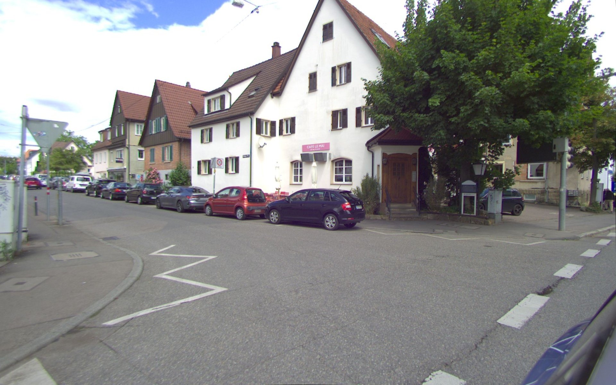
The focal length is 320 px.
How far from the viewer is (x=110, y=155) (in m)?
42.2

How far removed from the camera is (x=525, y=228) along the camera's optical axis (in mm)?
11896

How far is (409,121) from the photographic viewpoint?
1144 centimetres

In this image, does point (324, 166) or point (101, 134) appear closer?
point (324, 166)

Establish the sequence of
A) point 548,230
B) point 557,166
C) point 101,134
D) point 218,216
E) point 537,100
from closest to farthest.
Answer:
point 537,100 < point 548,230 < point 218,216 < point 557,166 < point 101,134

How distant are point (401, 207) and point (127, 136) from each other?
3504 centimetres

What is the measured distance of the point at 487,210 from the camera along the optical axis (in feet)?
45.6

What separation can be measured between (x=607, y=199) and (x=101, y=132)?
56.8 metres

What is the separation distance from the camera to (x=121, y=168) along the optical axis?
126 ft

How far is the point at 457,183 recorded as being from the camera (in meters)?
15.8

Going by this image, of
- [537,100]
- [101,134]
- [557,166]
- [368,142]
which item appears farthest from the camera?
[101,134]

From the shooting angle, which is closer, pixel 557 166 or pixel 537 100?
pixel 537 100

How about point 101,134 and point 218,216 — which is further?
point 101,134

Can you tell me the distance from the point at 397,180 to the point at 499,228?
5.11 metres

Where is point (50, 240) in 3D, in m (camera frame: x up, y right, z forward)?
(-1.32, -6.78, 8.52)

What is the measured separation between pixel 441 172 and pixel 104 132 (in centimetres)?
4703

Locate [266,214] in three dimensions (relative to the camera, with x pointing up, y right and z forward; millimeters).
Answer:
(-1033, -1530, 13152)

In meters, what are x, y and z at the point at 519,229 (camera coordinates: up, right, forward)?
(-1.43, 7.80, 11.54)

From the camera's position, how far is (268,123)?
21889 millimetres

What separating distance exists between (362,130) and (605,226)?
11026 mm

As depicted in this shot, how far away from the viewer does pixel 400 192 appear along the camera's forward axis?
1573 cm

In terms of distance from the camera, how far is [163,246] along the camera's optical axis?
26.6 ft

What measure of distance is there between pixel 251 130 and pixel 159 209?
24.7 ft
